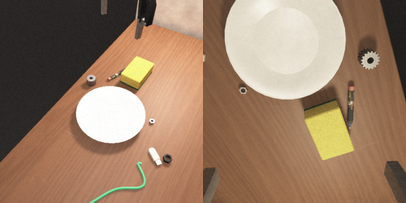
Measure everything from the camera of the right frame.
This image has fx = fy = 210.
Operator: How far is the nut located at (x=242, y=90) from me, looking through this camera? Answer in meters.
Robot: 0.386m
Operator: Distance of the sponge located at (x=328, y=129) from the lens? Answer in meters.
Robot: 0.384m
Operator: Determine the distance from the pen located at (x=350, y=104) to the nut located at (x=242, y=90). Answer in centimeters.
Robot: 20.1cm
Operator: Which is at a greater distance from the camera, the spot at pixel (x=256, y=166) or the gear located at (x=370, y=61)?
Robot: the spot at pixel (x=256, y=166)
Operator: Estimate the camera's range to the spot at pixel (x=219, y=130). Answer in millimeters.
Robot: 423mm
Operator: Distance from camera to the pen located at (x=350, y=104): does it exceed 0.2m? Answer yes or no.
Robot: yes
